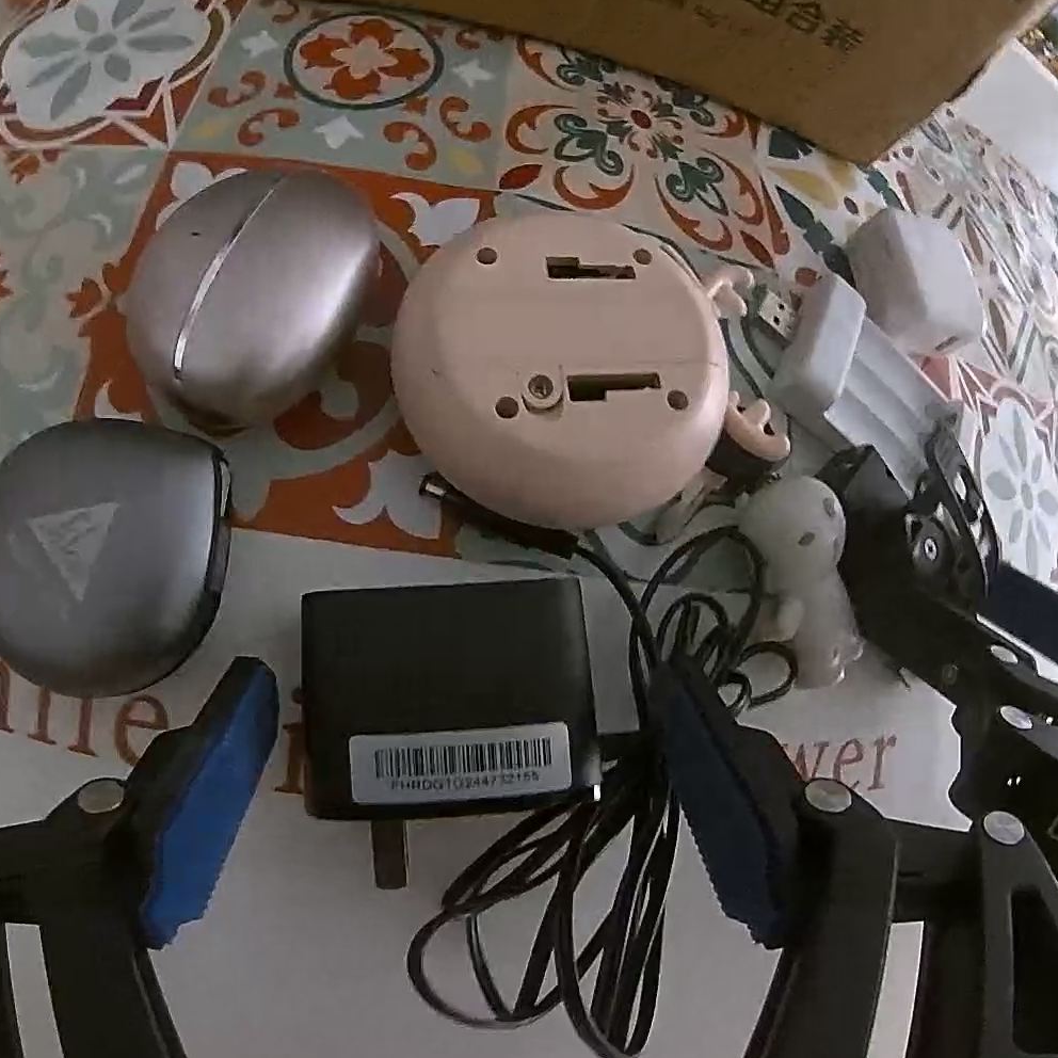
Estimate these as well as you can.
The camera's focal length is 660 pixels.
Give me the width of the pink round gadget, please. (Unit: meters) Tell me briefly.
The real width of the pink round gadget is roughly 0.067 meters.
